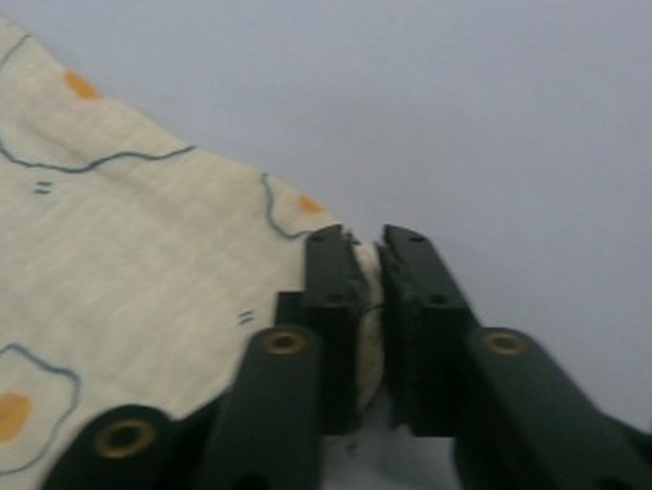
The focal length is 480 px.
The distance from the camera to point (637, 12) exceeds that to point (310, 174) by three centimetres.
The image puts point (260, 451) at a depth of five centimetres.
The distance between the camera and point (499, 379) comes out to six centimetres.
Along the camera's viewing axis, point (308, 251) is nine centimetres out.
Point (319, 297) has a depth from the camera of eight centimetres.
